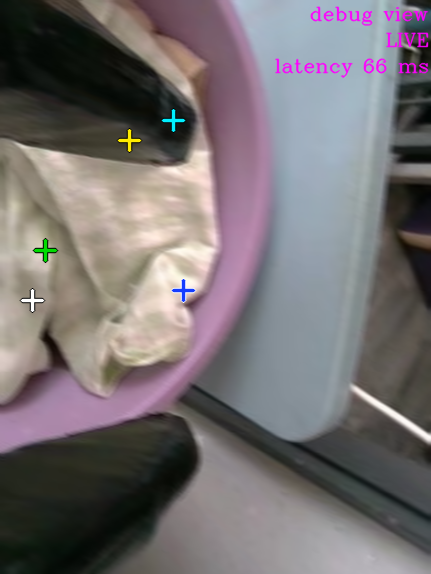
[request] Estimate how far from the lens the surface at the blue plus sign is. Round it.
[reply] about 33 cm
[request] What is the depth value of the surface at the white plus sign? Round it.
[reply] about 30 cm
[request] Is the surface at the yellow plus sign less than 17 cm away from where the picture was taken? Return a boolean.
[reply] true
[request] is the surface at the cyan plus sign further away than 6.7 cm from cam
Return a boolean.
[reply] true
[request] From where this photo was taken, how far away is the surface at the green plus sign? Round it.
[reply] about 29 cm
